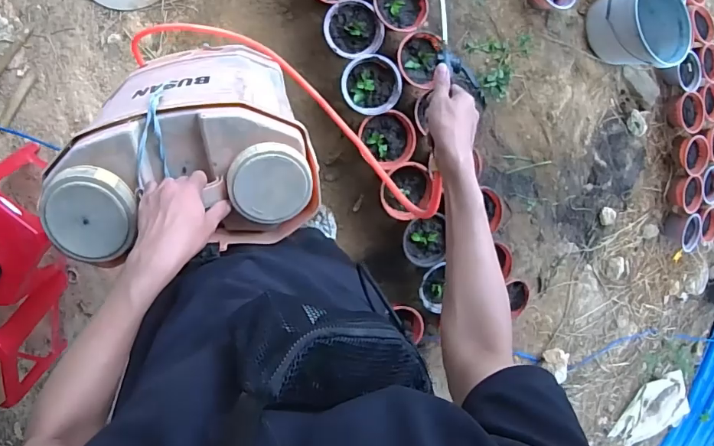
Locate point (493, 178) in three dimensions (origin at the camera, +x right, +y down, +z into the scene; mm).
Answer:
(480, -147, 1603)

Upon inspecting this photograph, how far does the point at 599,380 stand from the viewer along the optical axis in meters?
1.996

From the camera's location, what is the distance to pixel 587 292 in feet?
5.966

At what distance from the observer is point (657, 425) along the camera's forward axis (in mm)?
2336

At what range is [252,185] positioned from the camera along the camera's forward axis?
56.6 centimetres

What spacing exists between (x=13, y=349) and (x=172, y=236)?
916mm

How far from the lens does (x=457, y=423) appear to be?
0.317 metres

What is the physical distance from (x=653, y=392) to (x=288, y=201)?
8.514ft

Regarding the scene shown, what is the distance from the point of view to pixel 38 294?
113.4 centimetres

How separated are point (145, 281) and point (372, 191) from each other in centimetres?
110.0

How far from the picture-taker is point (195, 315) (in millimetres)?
459

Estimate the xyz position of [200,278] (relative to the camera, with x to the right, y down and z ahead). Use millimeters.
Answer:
(-181, 67, 528)

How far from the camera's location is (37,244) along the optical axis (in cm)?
91.0

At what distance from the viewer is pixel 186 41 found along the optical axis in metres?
1.270

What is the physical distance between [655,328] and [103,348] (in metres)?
2.432

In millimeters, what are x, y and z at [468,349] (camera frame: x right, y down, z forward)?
(128, 141, 506)
